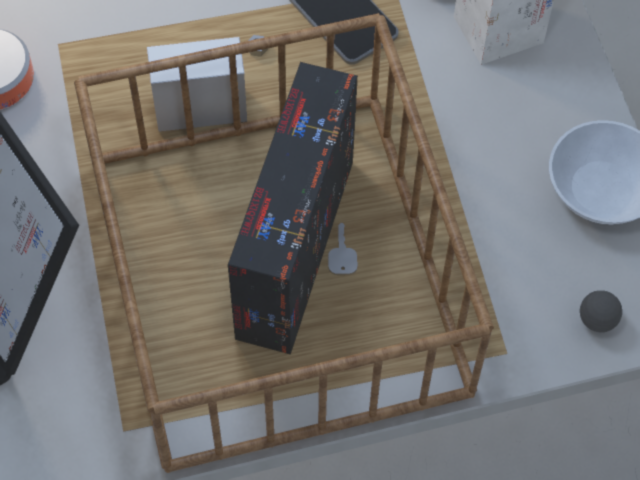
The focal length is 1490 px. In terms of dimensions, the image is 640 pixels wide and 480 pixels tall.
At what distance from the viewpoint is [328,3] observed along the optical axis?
1583 millimetres

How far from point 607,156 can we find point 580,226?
8.3cm

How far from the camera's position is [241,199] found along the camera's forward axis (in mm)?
1478

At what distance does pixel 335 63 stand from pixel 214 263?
0.27 m

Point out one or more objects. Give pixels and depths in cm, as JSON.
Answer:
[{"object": "box", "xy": [293, 208], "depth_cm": 129.5}, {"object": "key", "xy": [342, 257], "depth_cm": 144.4}]

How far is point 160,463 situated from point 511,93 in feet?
1.74

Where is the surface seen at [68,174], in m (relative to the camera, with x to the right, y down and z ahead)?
(-0.252, -0.066, 1.490)

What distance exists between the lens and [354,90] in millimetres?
1366

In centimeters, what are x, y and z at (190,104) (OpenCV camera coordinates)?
(-12.6, -13.2, 144.4)

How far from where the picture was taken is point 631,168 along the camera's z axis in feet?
4.89

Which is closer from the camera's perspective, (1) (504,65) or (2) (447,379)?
(2) (447,379)

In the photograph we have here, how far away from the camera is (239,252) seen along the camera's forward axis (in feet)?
4.18

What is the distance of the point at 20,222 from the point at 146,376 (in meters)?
0.19

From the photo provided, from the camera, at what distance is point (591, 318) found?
1.39 metres

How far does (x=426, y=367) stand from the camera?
50.73 inches

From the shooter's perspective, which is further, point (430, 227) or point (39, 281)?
point (430, 227)

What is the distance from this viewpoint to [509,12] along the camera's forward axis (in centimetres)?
149.2

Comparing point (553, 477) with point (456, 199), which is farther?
point (553, 477)
